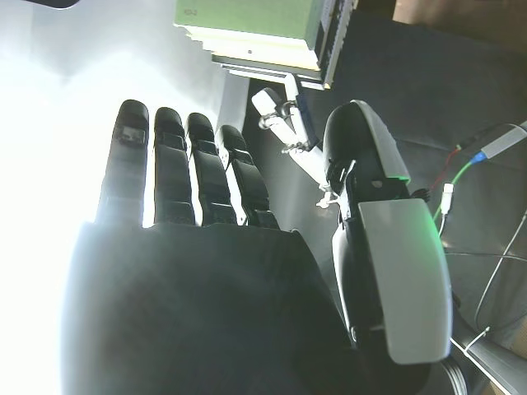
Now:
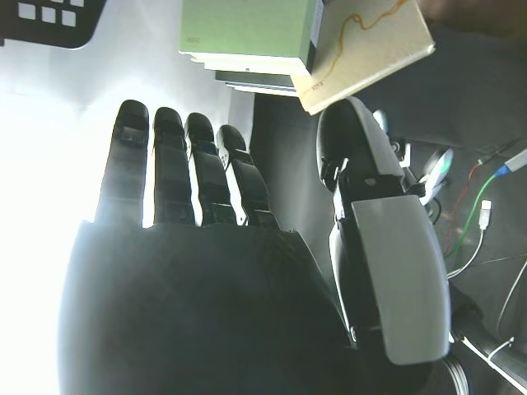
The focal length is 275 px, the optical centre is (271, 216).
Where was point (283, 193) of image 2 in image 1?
[273, 186]
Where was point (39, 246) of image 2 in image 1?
[12, 226]
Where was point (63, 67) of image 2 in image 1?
[47, 31]
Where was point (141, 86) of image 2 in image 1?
[130, 61]
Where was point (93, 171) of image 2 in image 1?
[75, 149]
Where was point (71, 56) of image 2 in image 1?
[56, 20]
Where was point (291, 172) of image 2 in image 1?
[282, 165]
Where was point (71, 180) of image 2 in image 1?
[50, 157]
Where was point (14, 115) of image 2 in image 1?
out of view
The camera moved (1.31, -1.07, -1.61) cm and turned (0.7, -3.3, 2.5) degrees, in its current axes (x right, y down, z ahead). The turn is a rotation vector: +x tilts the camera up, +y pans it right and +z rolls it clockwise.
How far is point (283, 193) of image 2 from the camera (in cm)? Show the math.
Same point in image 1: (273, 186)
Lens distortion: small
With the camera's turn undone = (273, 186) rotated by (-0.7, 3.3, -2.5) degrees = (288, 189)
Parallax in x = 288 - 283 = 5 px, too small to triangulate
Depth ≈ 85.5 cm
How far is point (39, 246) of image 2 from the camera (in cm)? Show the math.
Same point in image 1: (12, 226)
Lens distortion: too large to triangulate
Depth ≈ 38.7 cm
